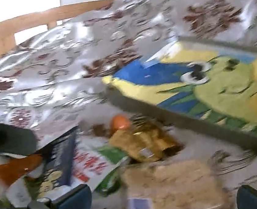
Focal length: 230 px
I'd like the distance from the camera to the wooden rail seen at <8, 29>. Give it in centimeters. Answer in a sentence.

From where the picture was taken, the wooden rail seen at <8, 29> is about 62.4cm away.

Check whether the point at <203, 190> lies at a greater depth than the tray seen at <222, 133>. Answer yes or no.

no

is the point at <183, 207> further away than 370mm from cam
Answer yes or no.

no

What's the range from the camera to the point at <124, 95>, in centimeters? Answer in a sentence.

Seen from the camera, the point at <124, 95> lies at a depth of 38.5cm.

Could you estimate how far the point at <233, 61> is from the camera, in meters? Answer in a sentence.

Seen from the camera, the point at <233, 61> lies at a depth of 0.434m.

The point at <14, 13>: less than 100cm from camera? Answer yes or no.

no

